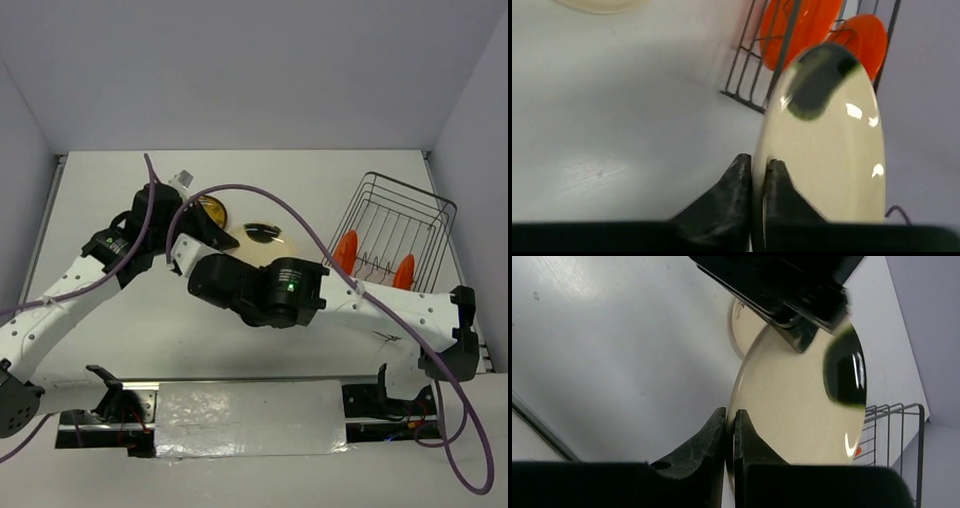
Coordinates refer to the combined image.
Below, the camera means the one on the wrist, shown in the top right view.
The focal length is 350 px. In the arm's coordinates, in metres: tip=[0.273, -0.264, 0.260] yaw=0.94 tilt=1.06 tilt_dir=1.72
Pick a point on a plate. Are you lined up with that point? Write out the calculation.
Plate: at (828, 140)
Spot straight below the gripper: (548, 105)
Offset right in the image ≈ 0.065 m
Offset up in the image ≈ -0.004 m
Image right, in the arm's axes = (cos(yaw), sin(yaw)) = (cos(0.94), sin(0.94)) = (0.590, 0.808)
Image up, in the arm's axes = (-sin(yaw), cos(yaw)) = (-0.808, 0.590)
Move = offset right · image right + offset up · image up = 0.065 · (0.590, 0.808) + (-0.004) · (-0.808, 0.590) = (0.042, 0.050) m
New position = tip + move = (0.273, -0.264) + (0.042, 0.050) = (0.315, -0.214) m
Length of the move = √(0.042² + 0.050²) = 0.065 m
Lined up (within 0.02 m)? 0.065 ≥ 0.02, so no
